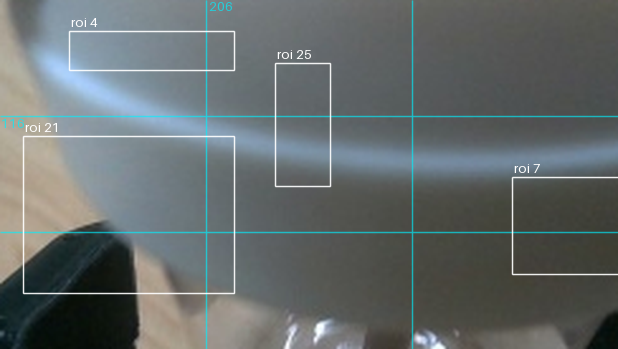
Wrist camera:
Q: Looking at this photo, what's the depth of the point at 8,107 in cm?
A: about 23.4 cm
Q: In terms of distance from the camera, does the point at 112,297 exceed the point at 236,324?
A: nope
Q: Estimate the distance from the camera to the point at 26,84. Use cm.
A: about 25.0 cm
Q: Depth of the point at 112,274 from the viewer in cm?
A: about 8.0 cm
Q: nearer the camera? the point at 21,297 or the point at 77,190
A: the point at 21,297
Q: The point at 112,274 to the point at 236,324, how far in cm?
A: about 5.7 cm
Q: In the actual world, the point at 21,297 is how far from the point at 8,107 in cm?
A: about 19.6 cm
